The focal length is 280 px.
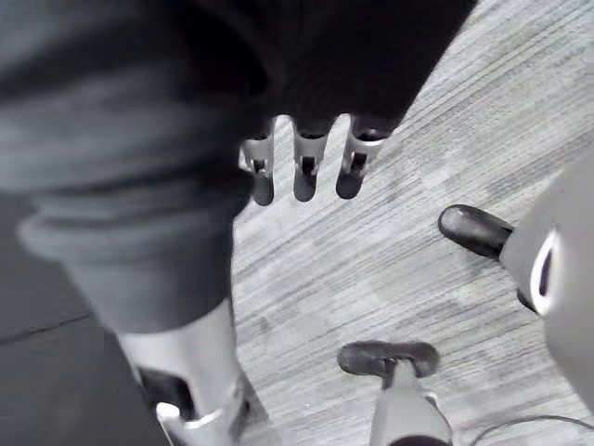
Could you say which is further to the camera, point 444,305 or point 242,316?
point 242,316

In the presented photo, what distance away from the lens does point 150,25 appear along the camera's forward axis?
41mm

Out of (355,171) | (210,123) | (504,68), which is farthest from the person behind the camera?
(504,68)

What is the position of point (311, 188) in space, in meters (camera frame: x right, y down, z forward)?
(0.014, -0.029, 0.177)

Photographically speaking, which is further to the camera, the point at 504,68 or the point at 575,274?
the point at 504,68

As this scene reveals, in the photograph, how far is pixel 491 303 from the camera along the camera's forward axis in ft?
1.71

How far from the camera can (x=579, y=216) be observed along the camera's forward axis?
0.17m

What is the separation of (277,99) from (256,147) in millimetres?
67

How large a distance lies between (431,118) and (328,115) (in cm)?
54.7

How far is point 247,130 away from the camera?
0.206ft

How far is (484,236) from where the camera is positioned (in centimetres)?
43.9

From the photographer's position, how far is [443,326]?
0.55m

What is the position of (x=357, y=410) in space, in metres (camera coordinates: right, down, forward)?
(0.150, 0.385, 0.611)

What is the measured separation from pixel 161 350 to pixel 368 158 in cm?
12.1

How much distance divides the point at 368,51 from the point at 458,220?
0.50 metres

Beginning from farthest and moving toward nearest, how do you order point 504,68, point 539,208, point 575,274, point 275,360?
point 275,360
point 504,68
point 539,208
point 575,274

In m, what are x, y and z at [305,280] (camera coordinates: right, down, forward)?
(0.038, 0.105, 0.634)

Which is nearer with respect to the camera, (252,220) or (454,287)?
(454,287)

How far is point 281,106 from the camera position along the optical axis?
7.5 centimetres

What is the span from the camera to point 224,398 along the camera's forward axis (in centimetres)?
8.3

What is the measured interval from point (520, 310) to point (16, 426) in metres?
0.78

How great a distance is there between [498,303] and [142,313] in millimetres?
631

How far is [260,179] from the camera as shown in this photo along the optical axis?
0.15 m
